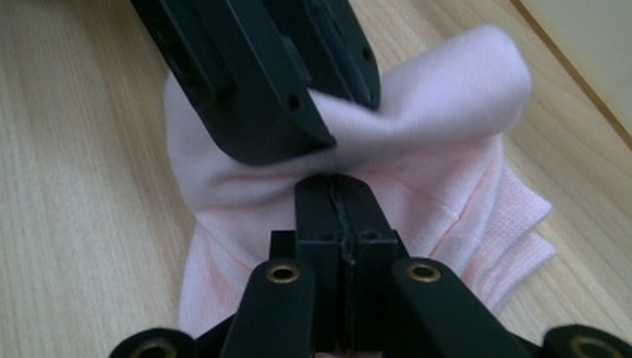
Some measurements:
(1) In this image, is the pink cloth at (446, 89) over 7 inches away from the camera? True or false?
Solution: False.
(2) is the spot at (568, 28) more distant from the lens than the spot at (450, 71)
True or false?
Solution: True.
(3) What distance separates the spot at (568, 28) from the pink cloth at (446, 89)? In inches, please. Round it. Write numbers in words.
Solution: Four inches.
